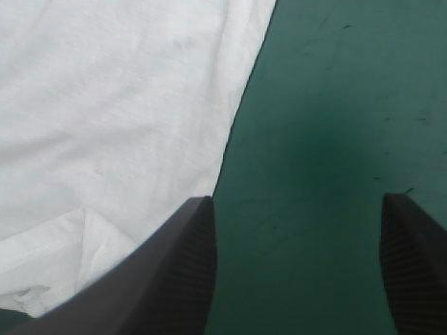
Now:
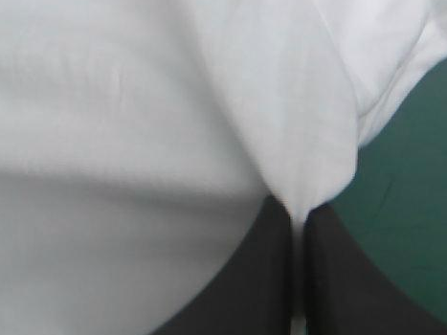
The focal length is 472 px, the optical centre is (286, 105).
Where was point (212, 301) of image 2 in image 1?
on the gripper
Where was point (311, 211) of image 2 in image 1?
on the gripper
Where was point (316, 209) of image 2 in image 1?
on the gripper
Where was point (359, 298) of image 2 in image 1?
on the gripper
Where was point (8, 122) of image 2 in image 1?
out of view
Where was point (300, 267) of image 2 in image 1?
on the gripper
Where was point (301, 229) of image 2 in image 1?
on the gripper
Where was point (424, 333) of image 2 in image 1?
on the gripper
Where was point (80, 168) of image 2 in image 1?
out of view
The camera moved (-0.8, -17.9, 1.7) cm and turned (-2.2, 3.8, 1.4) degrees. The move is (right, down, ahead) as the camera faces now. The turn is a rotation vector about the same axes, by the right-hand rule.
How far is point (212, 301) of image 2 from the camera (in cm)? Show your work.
Match in image 1: it moves with the camera, so can't triangulate
Depth ≈ 7.4 cm
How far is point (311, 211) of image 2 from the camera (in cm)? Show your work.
Match in image 1: it moves with the camera, so can't triangulate
Depth ≈ 10.7 cm
